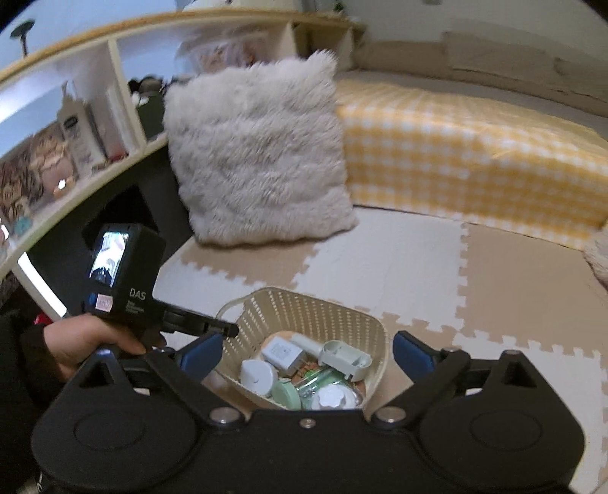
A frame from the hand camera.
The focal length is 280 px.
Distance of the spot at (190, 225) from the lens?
65.7 cm
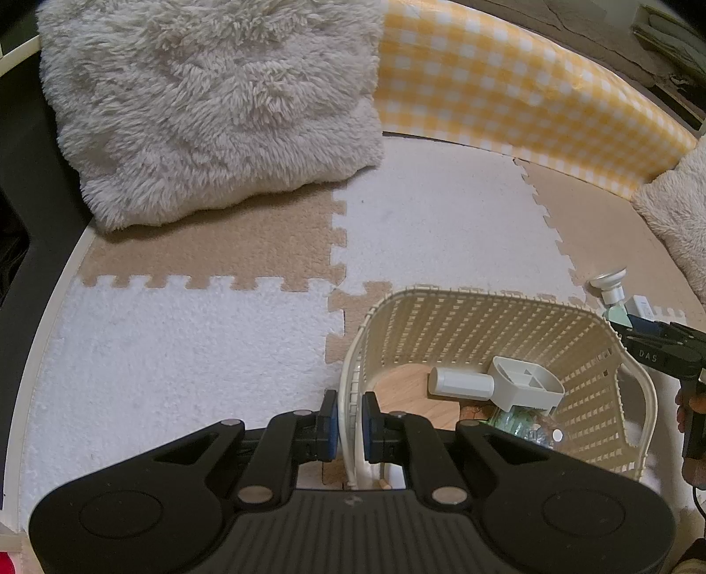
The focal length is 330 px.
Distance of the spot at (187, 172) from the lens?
25.7 cm
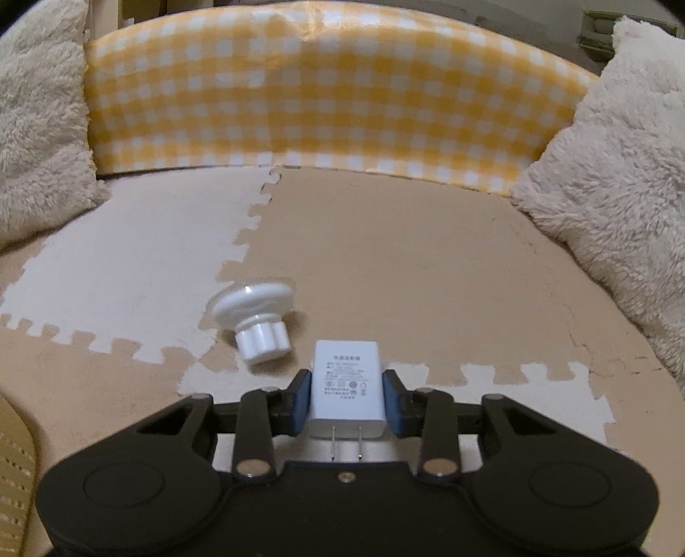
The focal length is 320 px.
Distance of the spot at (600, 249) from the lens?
25.3 cm
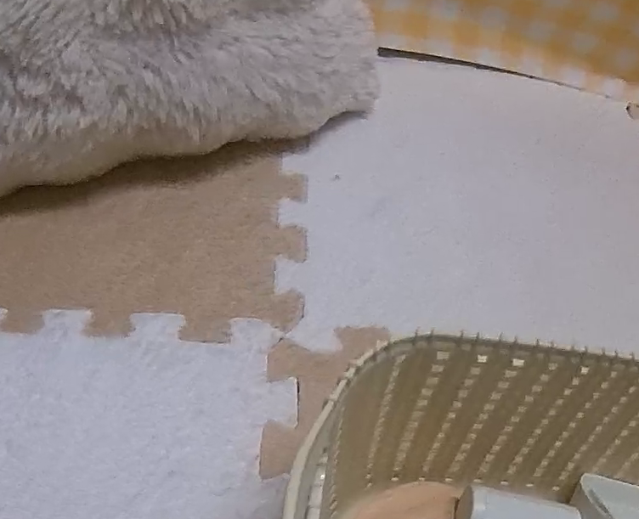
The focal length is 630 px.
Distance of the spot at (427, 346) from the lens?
18.5 cm
